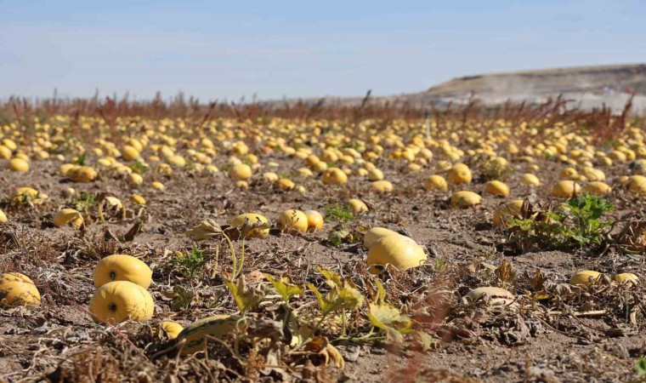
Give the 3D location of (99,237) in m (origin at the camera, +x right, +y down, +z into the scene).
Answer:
(-1.75, 0.36, 5.16)

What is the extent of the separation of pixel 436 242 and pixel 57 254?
309cm

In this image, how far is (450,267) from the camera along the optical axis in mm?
4426

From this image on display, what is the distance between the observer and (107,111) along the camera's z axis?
15.5 metres

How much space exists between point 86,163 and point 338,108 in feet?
47.6

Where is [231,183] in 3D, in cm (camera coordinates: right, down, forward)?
(-128, -11, 924)

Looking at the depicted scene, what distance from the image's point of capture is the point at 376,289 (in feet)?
12.6

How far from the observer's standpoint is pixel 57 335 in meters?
3.32

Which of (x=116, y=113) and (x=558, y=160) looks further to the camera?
(x=116, y=113)

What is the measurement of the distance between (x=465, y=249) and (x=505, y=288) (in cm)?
149

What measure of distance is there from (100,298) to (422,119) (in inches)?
926

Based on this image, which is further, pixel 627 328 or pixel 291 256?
pixel 291 256

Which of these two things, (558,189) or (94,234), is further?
(558,189)

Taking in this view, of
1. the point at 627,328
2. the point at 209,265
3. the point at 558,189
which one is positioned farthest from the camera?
the point at 558,189

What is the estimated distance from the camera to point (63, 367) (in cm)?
273

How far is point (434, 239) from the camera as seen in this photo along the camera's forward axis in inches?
234

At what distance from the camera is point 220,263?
4695 millimetres

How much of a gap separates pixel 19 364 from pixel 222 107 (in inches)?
859

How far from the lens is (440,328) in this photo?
338cm

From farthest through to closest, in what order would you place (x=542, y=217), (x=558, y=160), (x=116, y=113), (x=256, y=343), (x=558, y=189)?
(x=116, y=113), (x=558, y=160), (x=558, y=189), (x=542, y=217), (x=256, y=343)

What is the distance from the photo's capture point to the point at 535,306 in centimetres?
372

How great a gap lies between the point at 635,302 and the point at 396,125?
61.4 ft

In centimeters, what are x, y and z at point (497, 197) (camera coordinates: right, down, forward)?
(221, 7, 835)
